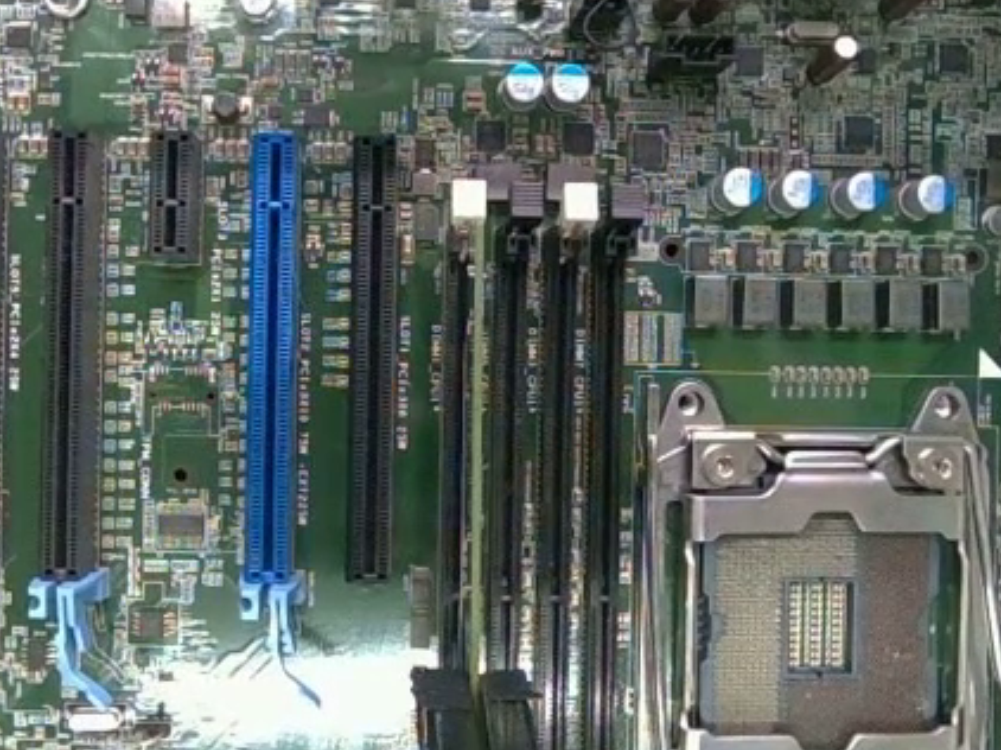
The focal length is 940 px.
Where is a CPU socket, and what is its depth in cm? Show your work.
Location: (821, 599)
Endpoints: (641, 613), (1000, 623)
Size in pixels = √((1000 - 641)² + (623 - 613)²) = 359 px
Actual size ≈ 7.8 cm
Depth = focal length × actual size / size in pixels = 940 × 7.8 / 359 = 20.4 cm
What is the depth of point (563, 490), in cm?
19.6
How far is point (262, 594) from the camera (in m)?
0.187
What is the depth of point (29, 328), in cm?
19.4
